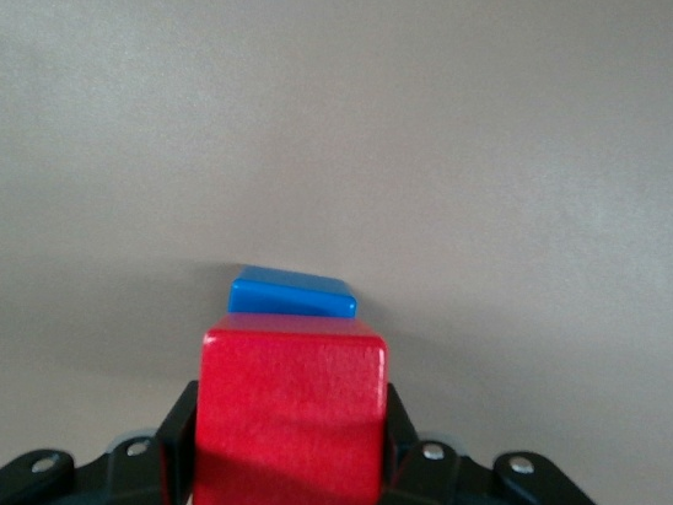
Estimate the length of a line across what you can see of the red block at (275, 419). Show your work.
True span ≈ 4.9 cm
Edges: (198, 416), (384, 425)
Span in pixels = √((384 − 198)² + (425 − 416)²) = 186 px
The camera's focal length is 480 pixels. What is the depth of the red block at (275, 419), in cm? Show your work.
Distance from the camera = focal length × true span / span in pixels = 480 × 4.9 / 186 = 12.6 cm
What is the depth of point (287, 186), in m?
0.227
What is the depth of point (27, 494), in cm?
9.8
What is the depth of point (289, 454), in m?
0.122
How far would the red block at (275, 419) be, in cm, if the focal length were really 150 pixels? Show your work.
Distance from the camera = focal length × true span / span in pixels = 150 × 4.9 / 186 = 4.0 cm
